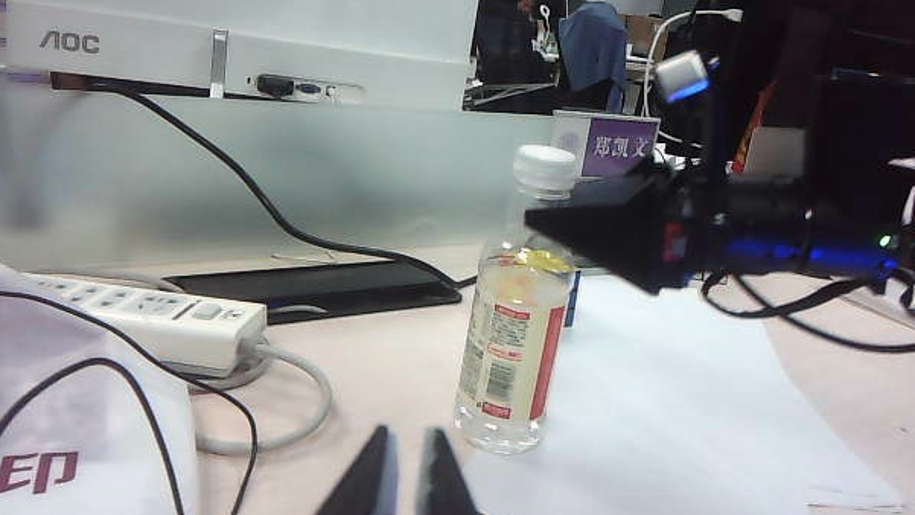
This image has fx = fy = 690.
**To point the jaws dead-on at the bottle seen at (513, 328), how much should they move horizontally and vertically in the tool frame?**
Right by 30 mm / down by 222 mm.

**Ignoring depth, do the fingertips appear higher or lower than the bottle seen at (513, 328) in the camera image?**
Lower.

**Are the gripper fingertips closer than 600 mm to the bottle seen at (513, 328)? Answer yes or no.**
Yes.

